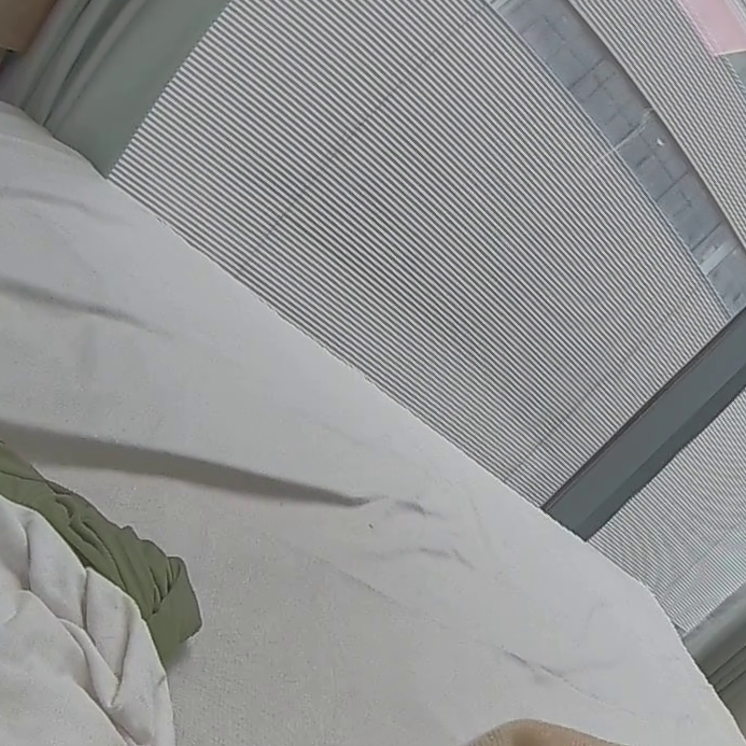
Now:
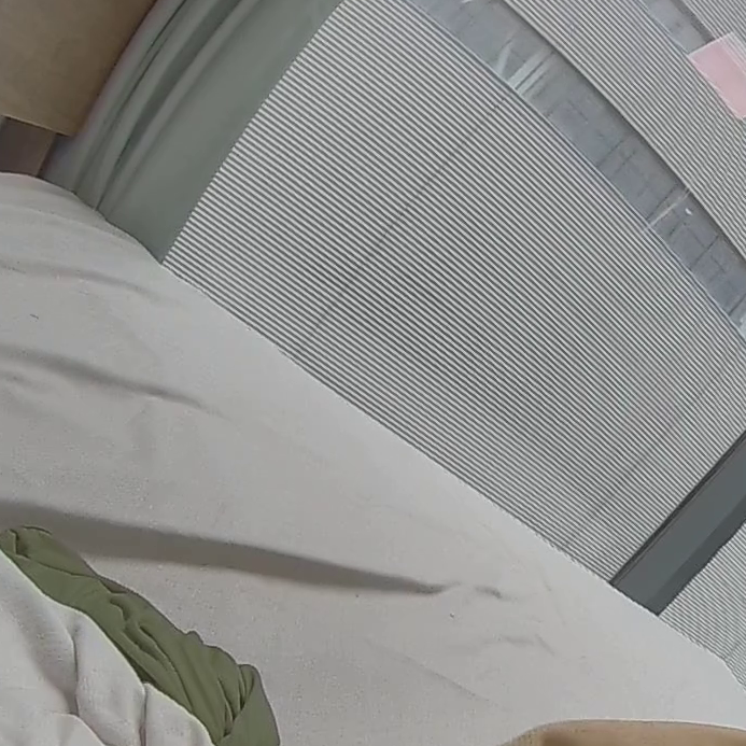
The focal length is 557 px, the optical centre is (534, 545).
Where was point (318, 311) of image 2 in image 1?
[261, 228]
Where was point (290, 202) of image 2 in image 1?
[237, 118]
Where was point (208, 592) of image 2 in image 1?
[142, 494]
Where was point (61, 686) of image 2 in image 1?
[16, 569]
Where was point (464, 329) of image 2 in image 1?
[406, 251]
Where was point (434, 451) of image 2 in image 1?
[372, 370]
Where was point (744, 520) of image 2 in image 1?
[674, 453]
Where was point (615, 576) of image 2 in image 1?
[548, 501]
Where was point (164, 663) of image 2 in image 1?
[102, 552]
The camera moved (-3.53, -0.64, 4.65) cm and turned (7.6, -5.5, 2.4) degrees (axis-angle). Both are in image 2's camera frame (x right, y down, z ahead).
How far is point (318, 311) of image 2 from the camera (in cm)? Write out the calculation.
Match in image 1: (261, 228)
Lens distortion: too large to triangulate
Estimated depth ~ 100.5 cm
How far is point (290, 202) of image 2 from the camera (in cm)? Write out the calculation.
Match in image 1: (237, 118)
Lens distortion: too large to triangulate
Estimated depth ~ 89.7 cm
